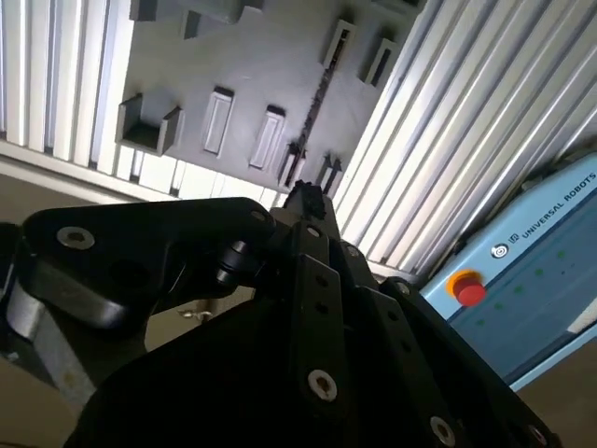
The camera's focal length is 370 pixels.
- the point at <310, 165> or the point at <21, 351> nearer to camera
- the point at <21, 351>
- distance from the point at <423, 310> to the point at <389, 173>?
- 272 millimeters
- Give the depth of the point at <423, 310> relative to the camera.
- 106 millimeters
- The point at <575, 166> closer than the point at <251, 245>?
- no
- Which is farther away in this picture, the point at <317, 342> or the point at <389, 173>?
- the point at <389, 173>
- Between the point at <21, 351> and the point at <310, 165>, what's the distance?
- 292 millimeters
